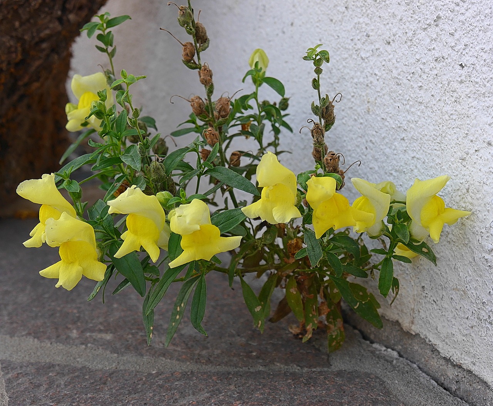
The yellow snapdragon flower at x=141, y=222 sits 322 mm from the camera.
For the yellow flower petal at x=204, y=245 versus the dried seed pod at x=186, y=48, closer to the camera is the yellow flower petal.
The distance from the camera to the surface at x=6, y=9 is 495 mm.
Given the surface at x=70, y=322 and the surface at x=424, y=66, the farther one from the lens is the surface at x=70, y=322.
In camera coordinates, the green leaf at x=179, y=308 has a depth of 369 mm.
The snapdragon plant has a depth from the camera of 355 mm.
